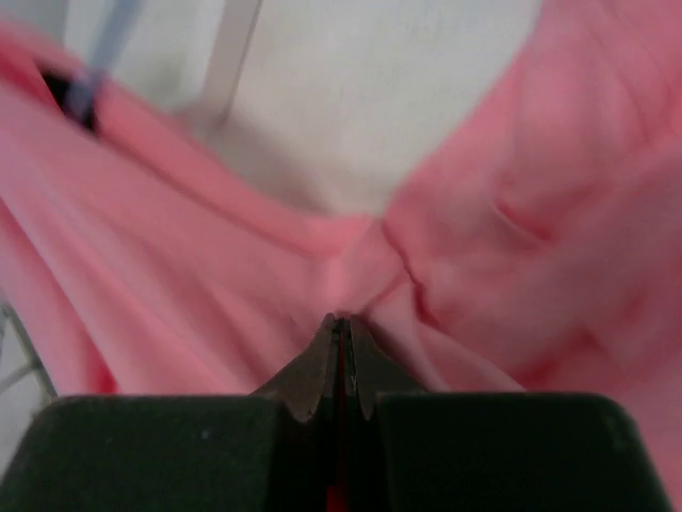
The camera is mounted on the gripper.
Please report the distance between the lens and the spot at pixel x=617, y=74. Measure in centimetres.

Looks like 11.4 centimetres.

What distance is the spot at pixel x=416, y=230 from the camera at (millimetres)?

The spot at pixel x=416, y=230 sits about 148 millimetres away.

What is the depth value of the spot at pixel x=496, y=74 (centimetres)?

Somewhere near 14.2 centimetres.

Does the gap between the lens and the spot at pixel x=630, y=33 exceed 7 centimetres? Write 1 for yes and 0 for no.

1

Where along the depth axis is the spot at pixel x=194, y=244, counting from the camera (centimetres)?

I'd estimate 16.7 centimetres.

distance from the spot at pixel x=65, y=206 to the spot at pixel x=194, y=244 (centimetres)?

About 5.2 centimetres apart.

